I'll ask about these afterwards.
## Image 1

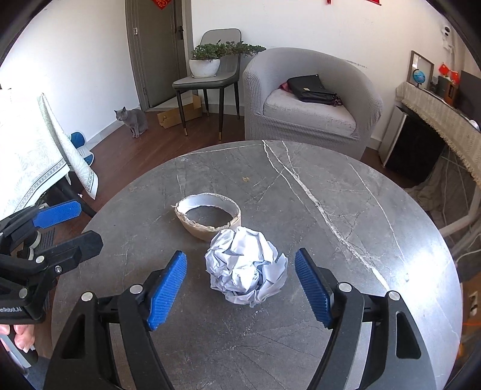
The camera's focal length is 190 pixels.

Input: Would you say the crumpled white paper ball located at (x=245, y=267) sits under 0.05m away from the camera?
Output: No.
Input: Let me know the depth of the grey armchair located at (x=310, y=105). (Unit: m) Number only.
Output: 0.812
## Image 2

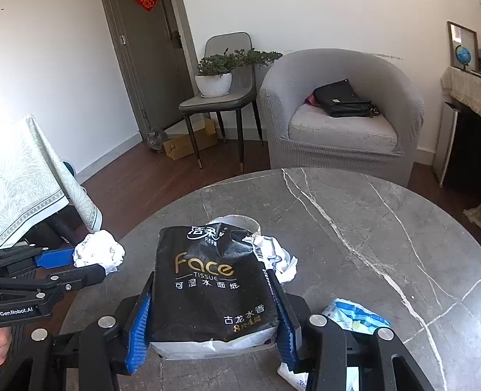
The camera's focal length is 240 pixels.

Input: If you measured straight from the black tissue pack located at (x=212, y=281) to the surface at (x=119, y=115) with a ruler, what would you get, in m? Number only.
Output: 2.342
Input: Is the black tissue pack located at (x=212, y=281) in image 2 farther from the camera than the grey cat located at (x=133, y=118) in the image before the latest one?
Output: No.
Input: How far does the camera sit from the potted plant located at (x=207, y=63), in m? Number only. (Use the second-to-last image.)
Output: 0.952
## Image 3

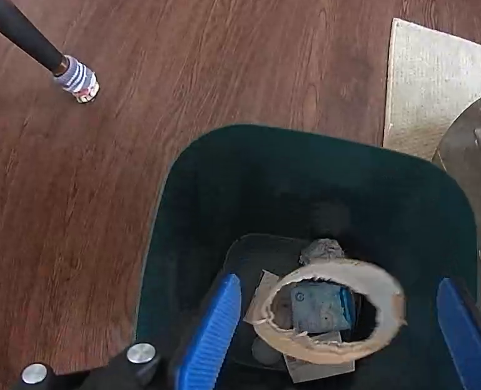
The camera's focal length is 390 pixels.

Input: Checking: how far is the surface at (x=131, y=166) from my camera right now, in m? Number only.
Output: 0.566
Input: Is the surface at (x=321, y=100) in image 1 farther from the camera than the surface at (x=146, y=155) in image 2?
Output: No.
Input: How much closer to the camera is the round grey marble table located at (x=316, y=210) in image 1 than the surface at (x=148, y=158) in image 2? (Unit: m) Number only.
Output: 1.676
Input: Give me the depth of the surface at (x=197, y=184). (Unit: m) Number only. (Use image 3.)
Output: 0.297
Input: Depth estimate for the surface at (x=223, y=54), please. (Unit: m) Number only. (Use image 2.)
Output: 1.374
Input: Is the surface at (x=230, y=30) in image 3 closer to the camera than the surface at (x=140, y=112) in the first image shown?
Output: Yes.
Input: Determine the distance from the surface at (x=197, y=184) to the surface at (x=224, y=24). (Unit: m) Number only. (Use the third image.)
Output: 0.444
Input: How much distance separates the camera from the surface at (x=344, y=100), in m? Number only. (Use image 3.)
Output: 0.582
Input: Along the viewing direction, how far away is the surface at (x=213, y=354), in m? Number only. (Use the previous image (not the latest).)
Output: 0.078
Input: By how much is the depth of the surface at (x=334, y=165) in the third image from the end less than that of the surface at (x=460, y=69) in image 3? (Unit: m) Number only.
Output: 0.367
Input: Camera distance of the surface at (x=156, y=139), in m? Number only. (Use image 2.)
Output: 1.789
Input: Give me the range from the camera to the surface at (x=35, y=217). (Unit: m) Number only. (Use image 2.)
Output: 0.478
